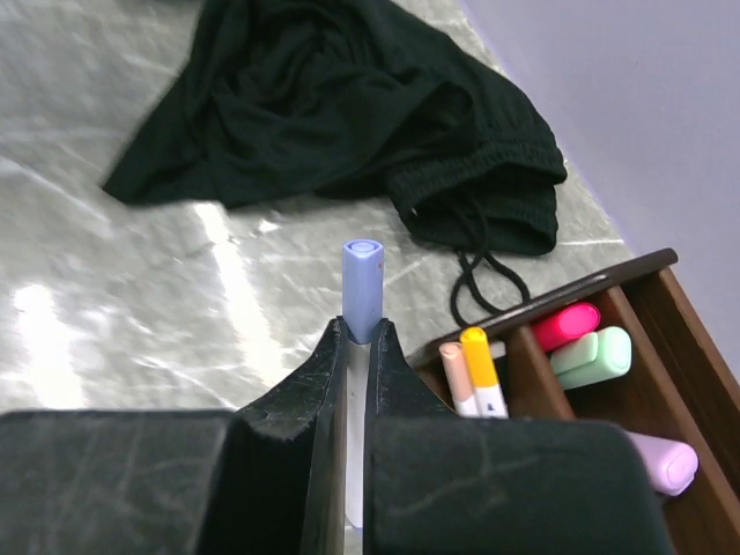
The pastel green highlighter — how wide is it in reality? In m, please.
0.02m.
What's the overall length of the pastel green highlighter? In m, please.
0.04m.
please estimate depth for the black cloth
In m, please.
0.35m.
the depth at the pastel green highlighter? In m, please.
0.21m.
